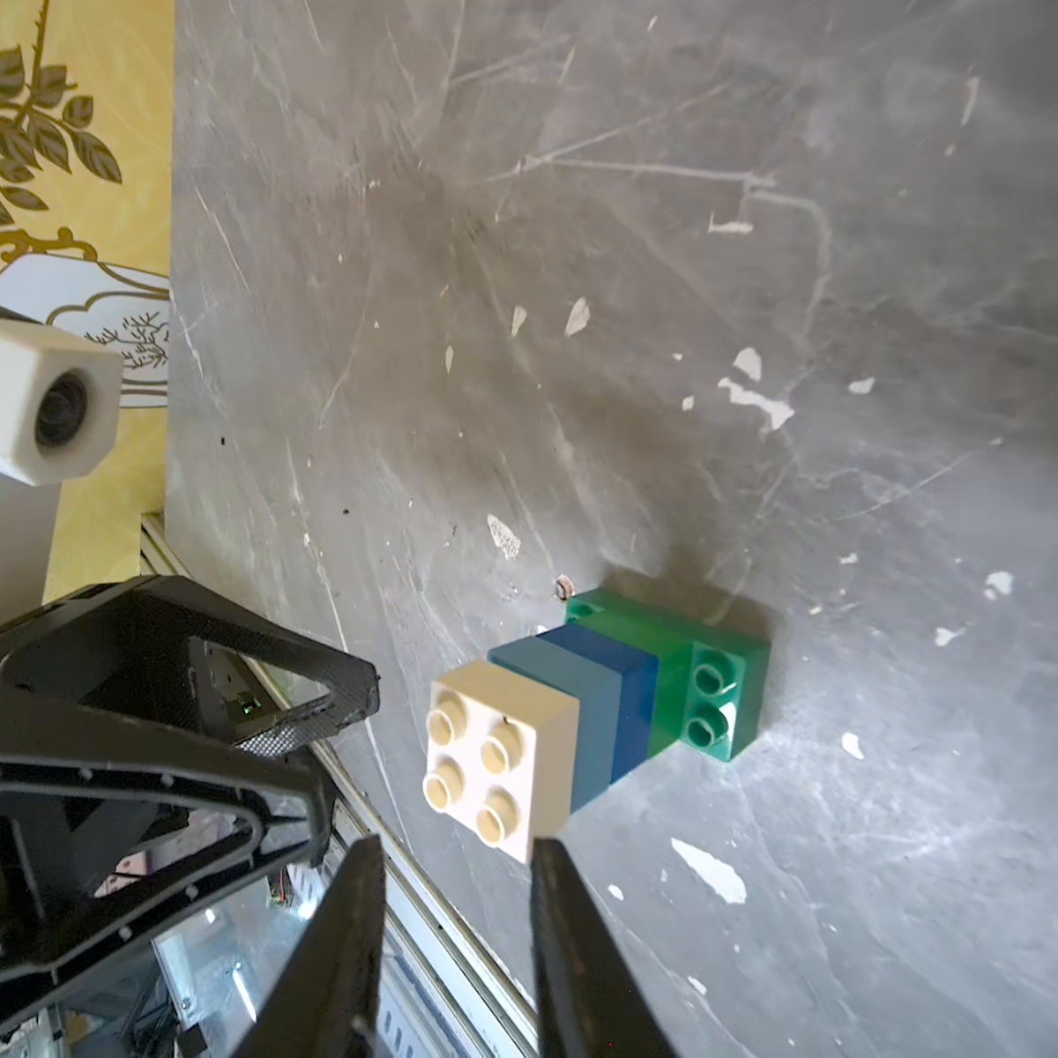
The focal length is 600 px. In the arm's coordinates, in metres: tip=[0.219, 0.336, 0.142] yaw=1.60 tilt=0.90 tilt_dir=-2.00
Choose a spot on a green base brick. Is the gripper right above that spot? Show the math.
Green base brick: at (715, 663)
Going straight down, the gripper lands at: (761, 684)
Offset right in the picture ~ -0.009 m
Offset up in the picture ~ 0.006 m
Picture right, in the arm's axes = (cos(yaw), sin(yaw)) = (cos(1.60), sin(1.60)) = (-0.029, 1.000)
Picture up, in the arm's axes = (-sin(yaw), cos(yaw)) = (-1.000, -0.029)
Move = offset right * picture right + offset up * picture up = -0.009 * (-0.029, 1.000) + 0.006 * (-1.000, -0.029) = (-0.006, -0.009) m
Target = tip + move = (0.219, 0.336) + (-0.006, -0.009) = (0.213, 0.327) m
Length of the move = sqrt((-0.006)**2 + (-0.009)**2) = 0.011 m
Lined up (within 0.02 m)? 0.011 < 0.02, so yes
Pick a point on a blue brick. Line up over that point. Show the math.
Blue brick: at (632, 663)
Going straight down, the gripper lands at: (761, 684)
Offset right in the picture ~ -0.019 m
Offset up in the picture ~ 0.010 m
Picture right, in the arm's axes = (cos(yaw), sin(yaw)) = (cos(1.60), sin(1.60)) = (-0.029, 1.000)
Picture up, in the arm's axes = (-sin(yaw), cos(yaw)) = (-1.000, -0.029)
Move = offset right * picture right + offset up * picture up = -0.019 * (-0.029, 1.000) + 0.010 * (-1.000, -0.029) = (-0.009, -0.019) m
Target = tip + move = (0.219, 0.336) + (-0.009, -0.019) = (0.210, 0.317) m
Length of the move = sqrt((-0.009)**2 + (-0.019)**2) = 0.021 m
Already lined up (within 0.02 m)? 0.021 >= 0.02, so no
